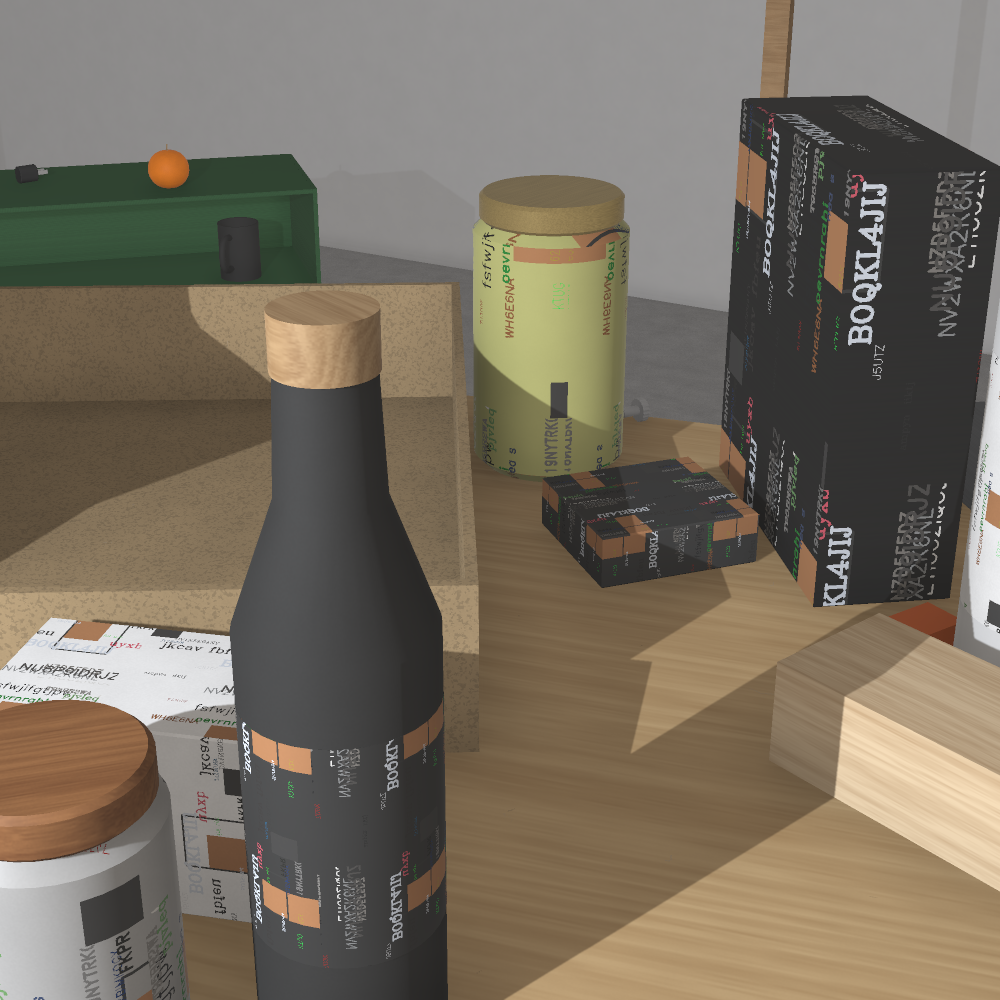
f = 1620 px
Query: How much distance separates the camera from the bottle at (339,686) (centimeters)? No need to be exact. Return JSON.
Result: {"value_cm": 43}
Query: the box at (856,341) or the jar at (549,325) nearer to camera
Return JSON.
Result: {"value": "box"}
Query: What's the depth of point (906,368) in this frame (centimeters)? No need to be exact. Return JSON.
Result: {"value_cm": 71}
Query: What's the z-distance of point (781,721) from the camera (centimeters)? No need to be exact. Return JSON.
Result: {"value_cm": 63}
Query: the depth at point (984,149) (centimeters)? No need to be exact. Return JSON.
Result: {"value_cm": 375}
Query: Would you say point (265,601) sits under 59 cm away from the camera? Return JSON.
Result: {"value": true}
